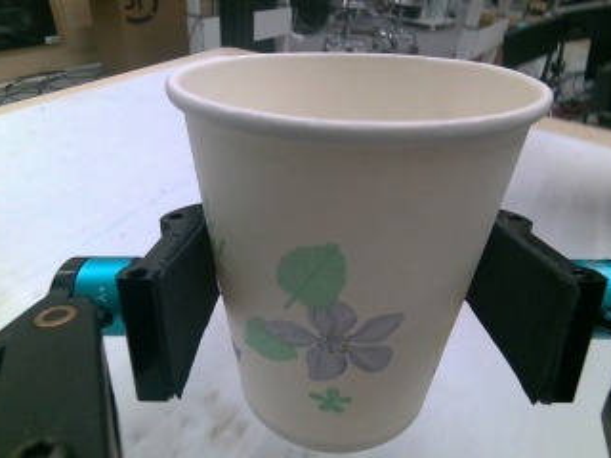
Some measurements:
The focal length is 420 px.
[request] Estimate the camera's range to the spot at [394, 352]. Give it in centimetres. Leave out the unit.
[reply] 7.9
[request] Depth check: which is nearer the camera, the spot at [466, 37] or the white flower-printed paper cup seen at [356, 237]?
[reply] white flower-printed paper cup seen at [356, 237]
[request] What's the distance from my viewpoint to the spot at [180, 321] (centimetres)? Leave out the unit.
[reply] 7.8
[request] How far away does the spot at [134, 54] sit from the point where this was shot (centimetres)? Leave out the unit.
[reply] 227.9
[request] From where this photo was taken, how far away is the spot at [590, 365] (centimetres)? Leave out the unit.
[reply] 18.3
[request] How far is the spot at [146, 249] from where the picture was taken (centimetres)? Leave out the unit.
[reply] 22.3
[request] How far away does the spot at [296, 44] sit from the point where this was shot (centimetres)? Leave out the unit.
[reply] 324.9
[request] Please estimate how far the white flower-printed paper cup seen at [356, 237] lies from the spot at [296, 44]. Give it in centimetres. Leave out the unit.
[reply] 350.1
